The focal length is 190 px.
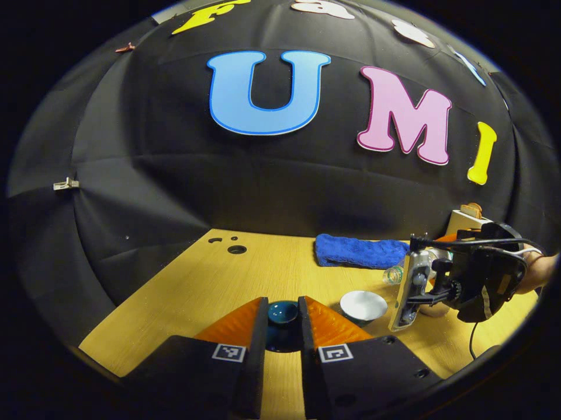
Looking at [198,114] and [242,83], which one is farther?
[198,114]

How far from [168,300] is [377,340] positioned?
1.162ft

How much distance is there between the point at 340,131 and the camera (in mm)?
439

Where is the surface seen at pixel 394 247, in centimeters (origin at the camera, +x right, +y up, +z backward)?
(37.1, -13.8, -52.8)

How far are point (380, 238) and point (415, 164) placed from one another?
31.7cm

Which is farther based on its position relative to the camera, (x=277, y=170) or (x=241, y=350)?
(x=277, y=170)

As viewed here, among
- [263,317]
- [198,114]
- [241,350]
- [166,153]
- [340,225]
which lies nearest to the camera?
[241,350]

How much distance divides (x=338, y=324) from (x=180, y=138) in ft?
1.878

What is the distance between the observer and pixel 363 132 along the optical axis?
1.411ft

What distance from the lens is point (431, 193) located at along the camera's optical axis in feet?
1.612

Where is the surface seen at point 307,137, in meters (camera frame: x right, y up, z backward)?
(0.069, 0.211, -0.453)

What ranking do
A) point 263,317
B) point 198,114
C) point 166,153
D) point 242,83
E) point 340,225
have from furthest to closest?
1. point 340,225
2. point 166,153
3. point 198,114
4. point 242,83
5. point 263,317

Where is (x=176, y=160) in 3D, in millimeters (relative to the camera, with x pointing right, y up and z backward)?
(-308, 168, -486)

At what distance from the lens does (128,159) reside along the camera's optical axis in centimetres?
44.5

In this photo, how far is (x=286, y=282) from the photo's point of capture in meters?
0.385

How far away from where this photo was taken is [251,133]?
43.4 cm

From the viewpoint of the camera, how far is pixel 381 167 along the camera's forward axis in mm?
472

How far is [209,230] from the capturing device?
0.662 meters

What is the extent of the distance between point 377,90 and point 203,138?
0.510m

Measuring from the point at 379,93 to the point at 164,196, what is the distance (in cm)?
75.5

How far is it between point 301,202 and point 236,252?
249mm

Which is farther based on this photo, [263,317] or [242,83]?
[242,83]

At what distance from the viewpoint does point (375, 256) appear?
0.484 meters
